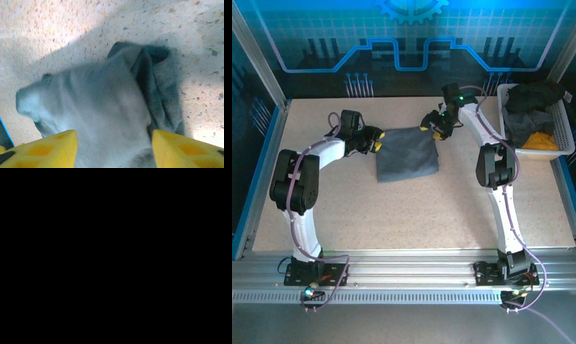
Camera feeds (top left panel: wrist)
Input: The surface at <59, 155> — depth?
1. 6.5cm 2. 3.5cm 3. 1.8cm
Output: 1.
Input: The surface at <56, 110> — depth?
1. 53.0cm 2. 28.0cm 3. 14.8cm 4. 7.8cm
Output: 3.
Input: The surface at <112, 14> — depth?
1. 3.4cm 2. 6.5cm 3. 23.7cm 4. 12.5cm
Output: 4.
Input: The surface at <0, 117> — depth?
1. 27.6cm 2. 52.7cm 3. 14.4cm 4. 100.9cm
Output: 2.
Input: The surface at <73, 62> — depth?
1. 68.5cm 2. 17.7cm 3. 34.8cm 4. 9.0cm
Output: 2.
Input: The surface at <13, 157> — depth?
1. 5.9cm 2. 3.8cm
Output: 1.
